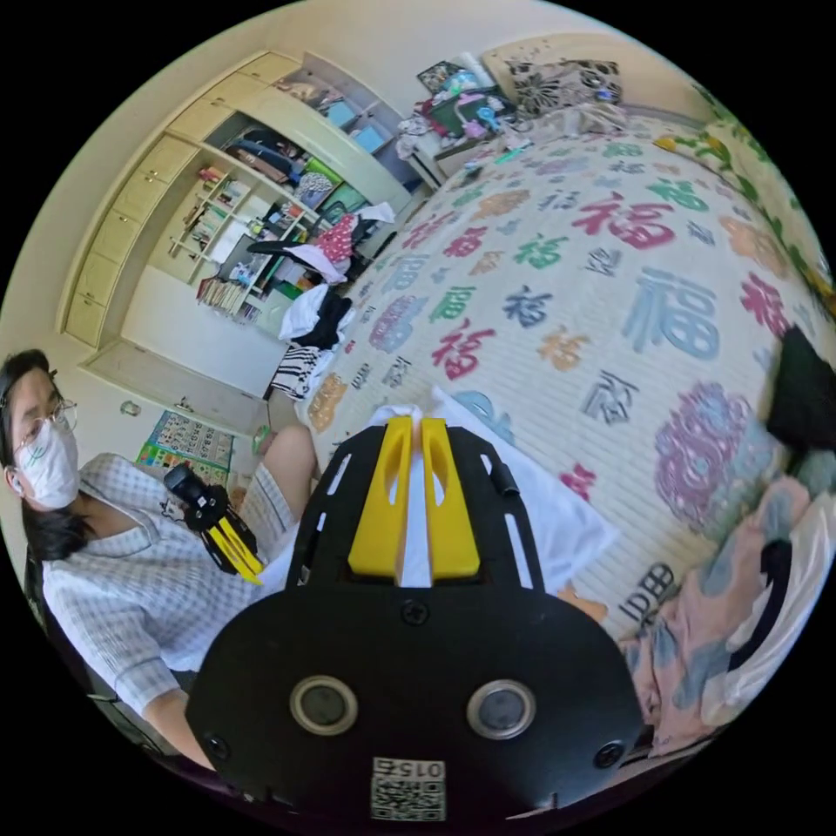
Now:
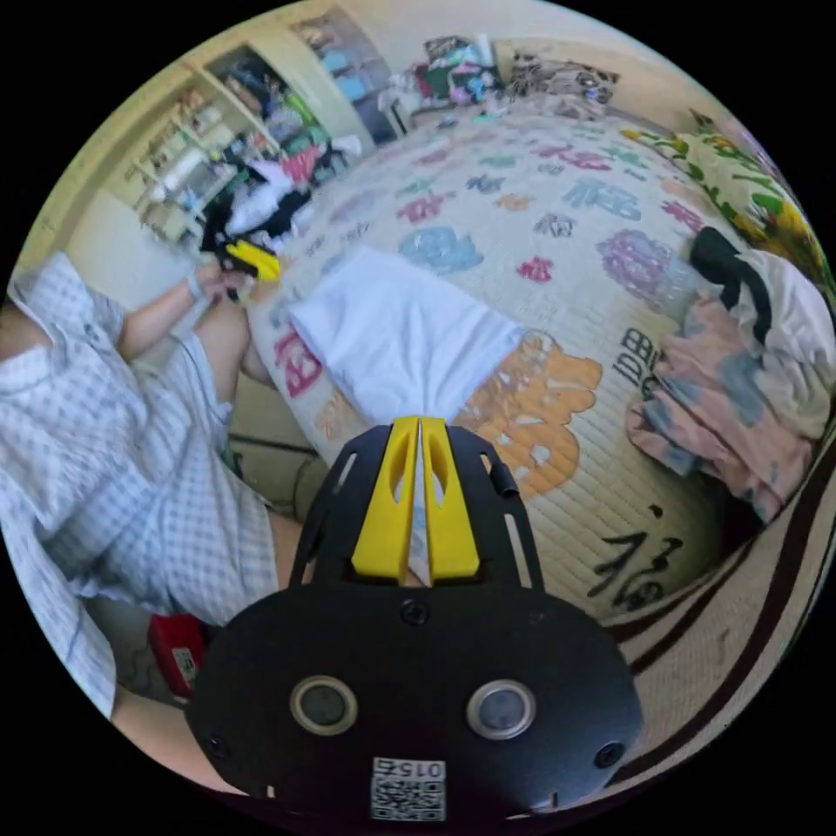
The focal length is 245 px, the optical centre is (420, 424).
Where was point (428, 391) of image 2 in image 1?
hidden
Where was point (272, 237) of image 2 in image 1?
[320, 353]
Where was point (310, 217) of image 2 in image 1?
[355, 326]
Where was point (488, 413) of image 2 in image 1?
hidden
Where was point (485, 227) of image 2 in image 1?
[528, 404]
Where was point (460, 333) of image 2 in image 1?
hidden
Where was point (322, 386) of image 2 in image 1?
hidden
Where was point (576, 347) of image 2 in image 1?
[591, 595]
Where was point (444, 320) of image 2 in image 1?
hidden
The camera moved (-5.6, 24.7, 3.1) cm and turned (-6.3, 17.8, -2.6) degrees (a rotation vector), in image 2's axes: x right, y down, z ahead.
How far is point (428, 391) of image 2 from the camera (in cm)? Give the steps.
In image 1: hidden, so can't triangulate
Depth by eye ≈ 26.5 cm
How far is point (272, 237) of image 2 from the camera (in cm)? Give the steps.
In image 1: (320, 353)
Lens distortion: too large to triangulate
Depth by eye ≈ 56.8 cm
